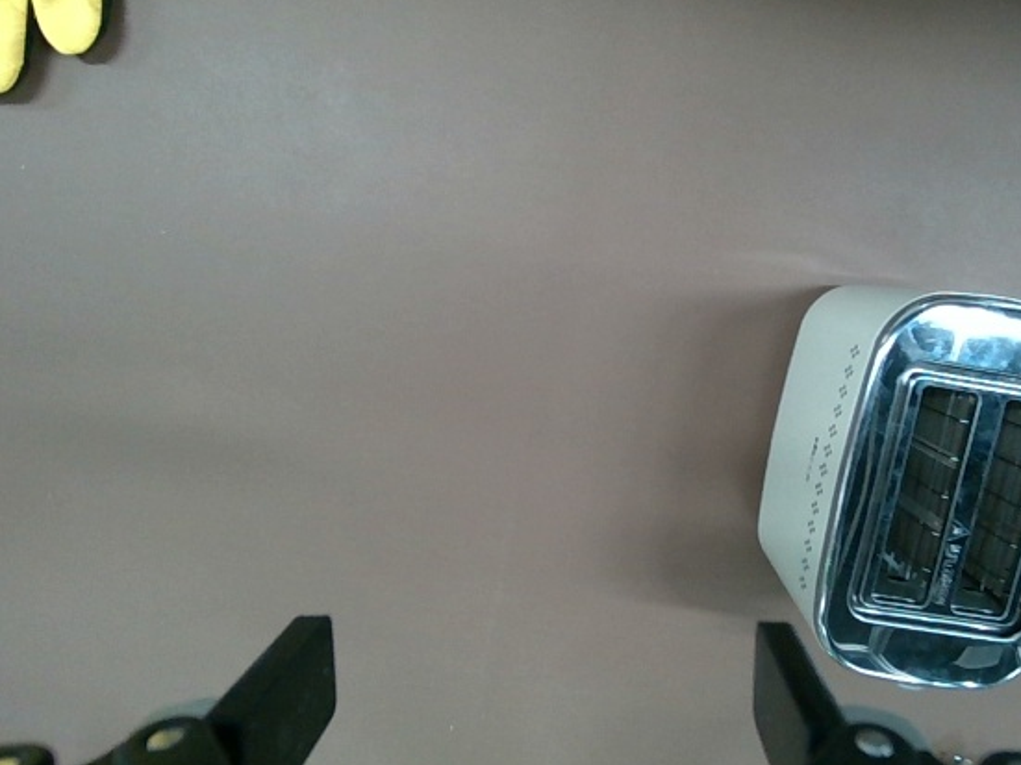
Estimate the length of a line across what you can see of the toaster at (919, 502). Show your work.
Real size: about 24.2 cm
Endpoints: (877, 674), (972, 295)
Size in the image = sqrt((972 - 877)^2 + (674 - 295)^2) = 391 px
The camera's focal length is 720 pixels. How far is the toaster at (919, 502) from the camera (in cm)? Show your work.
Distance = focal length * real size / size in the image = 720 * 24.2 / 391 = 44.6 cm
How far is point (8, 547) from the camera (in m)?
0.617
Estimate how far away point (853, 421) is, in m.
0.430
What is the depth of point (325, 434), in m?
0.606
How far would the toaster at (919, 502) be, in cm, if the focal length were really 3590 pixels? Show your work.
Distance = focal length * real size / size in the image = 3590 * 24.2 / 391 = 222.2 cm
